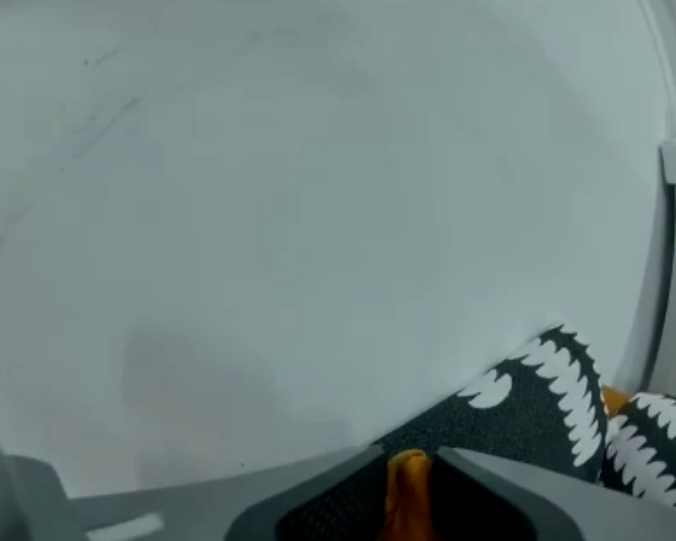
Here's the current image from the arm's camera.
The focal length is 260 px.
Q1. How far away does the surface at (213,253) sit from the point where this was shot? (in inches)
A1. From the lens, the surface at (213,253) is about 6.4 in away.

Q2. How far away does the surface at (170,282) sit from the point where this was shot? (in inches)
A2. From the lens, the surface at (170,282) is about 6.3 in away.

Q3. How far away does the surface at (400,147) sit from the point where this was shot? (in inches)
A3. From the lens, the surface at (400,147) is about 6.7 in away.

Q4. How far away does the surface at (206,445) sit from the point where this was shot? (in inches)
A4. From the lens, the surface at (206,445) is about 6.7 in away.

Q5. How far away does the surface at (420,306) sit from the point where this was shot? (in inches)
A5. From the lens, the surface at (420,306) is about 7.3 in away.

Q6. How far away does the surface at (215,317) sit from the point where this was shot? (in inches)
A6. From the lens, the surface at (215,317) is about 6.5 in away.

